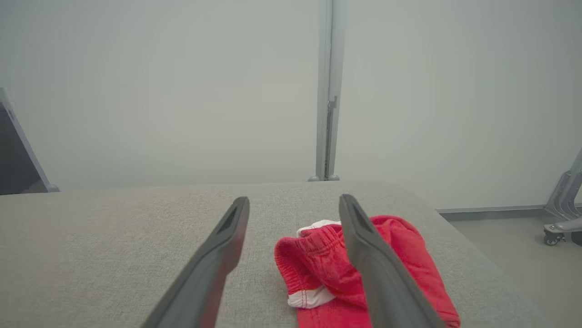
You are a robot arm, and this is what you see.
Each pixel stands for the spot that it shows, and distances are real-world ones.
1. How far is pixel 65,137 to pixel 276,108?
Straight line: 69.9 cm.
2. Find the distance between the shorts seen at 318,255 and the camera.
Estimated at 18.2 cm.
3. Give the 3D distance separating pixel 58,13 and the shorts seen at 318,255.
About 90.7 cm apart.
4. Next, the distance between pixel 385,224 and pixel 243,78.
About 58.8 cm.
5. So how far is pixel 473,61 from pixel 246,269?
Close to 86.8 cm.
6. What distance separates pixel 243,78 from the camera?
65.7 cm or so.
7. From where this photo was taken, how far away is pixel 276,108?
I'd say 69.7 cm.
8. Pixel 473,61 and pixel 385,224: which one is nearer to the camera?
That would be pixel 385,224.
